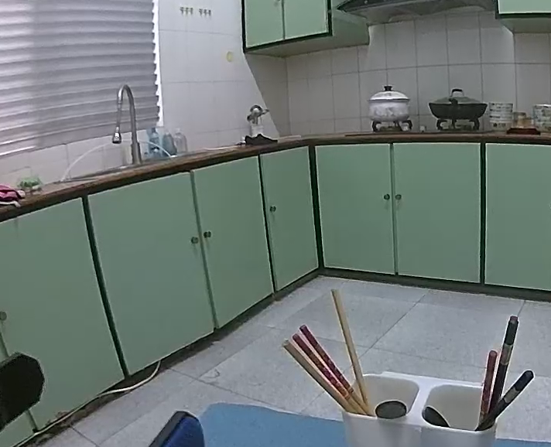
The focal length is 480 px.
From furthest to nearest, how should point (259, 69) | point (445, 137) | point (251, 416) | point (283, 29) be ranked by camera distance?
point (259, 69) → point (283, 29) → point (445, 137) → point (251, 416)

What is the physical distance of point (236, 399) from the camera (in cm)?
156.6

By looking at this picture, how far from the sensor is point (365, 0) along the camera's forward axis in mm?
2278

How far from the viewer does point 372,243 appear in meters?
2.486

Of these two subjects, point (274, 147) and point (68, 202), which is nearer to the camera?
point (68, 202)

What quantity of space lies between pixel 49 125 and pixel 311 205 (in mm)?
1442

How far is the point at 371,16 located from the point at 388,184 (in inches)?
39.90

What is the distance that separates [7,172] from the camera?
1788 millimetres

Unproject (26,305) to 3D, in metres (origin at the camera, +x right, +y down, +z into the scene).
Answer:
(-0.825, 0.233, 1.383)

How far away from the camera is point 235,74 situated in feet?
9.349

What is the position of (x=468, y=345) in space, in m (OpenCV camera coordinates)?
(0.735, 0.468, 1.678)

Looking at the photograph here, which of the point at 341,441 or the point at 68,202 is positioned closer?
the point at 341,441

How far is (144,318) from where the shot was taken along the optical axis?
1.755 m

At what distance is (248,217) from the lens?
2.204 meters

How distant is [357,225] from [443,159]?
1.973 ft

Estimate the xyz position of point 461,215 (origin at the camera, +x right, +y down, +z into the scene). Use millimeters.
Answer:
(878, -48, 2142)

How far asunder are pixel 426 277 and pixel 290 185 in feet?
2.762

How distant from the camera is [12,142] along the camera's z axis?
1797mm

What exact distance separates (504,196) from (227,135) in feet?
5.306

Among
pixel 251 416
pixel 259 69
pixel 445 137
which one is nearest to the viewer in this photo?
pixel 251 416

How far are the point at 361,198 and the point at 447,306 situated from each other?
0.731 meters

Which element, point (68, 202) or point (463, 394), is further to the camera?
point (68, 202)

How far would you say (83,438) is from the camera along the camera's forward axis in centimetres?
141.5
